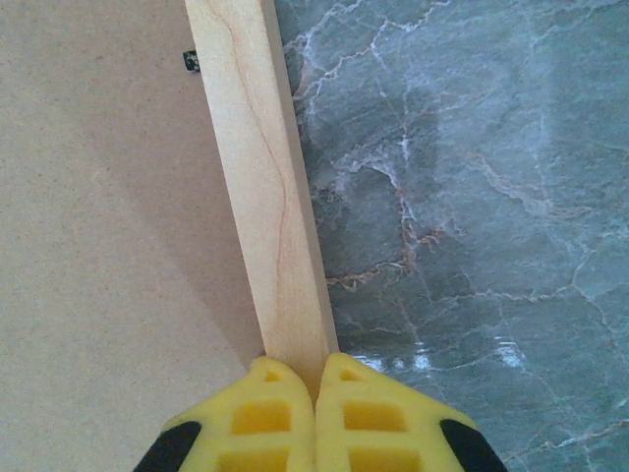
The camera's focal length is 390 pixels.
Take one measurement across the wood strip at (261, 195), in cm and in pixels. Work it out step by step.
True size ≈ 1.7 cm
Edge pixels: (231, 202), (307, 186)
Size in the image = √((307 − 231)² + (202 − 186)²) = 78 px
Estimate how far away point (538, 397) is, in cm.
10.0
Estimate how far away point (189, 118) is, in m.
0.092
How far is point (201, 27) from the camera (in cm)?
7.8
